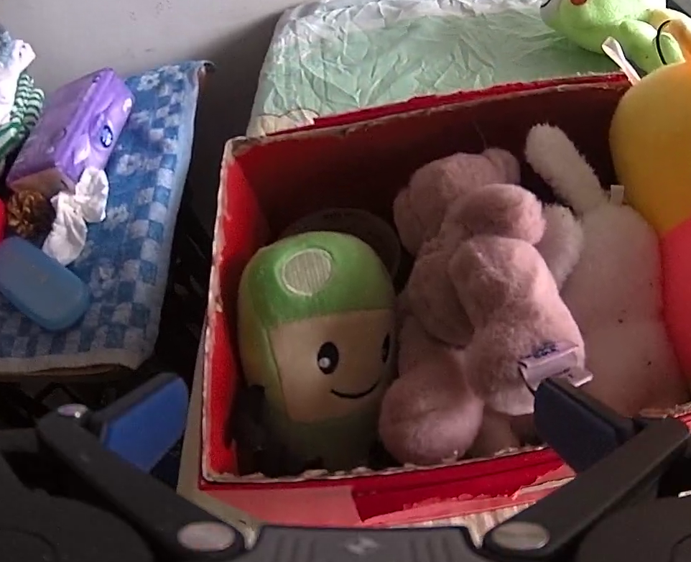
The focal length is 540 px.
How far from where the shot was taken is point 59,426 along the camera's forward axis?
0.085 metres

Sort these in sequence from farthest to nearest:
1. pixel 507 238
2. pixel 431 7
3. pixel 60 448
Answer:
pixel 431 7, pixel 507 238, pixel 60 448

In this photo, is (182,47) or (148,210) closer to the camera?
(148,210)

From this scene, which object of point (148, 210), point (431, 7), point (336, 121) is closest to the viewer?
point (336, 121)

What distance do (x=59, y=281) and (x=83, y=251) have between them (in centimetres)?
4.7

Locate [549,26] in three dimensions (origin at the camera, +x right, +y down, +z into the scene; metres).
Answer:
(0.202, -0.251, 0.461)

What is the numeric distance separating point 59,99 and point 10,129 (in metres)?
0.076

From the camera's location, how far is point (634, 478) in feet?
0.233

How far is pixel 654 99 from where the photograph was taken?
215mm

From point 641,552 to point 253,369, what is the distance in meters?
0.192

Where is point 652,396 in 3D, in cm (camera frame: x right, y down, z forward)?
(13.7, 5.4, 20.7)

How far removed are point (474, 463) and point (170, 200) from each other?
0.404 m

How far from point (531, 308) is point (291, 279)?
9.9cm

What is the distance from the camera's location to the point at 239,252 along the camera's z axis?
266mm

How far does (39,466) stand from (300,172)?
0.782ft

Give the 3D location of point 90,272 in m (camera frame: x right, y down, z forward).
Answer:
(-0.229, -0.005, 0.442)

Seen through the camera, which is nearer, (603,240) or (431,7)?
(603,240)

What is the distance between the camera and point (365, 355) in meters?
0.224

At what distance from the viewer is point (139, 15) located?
625mm

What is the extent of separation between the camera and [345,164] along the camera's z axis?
0.296m

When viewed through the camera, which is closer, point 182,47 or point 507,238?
point 507,238

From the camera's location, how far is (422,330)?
0.229 metres

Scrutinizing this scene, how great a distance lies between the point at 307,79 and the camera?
0.515m
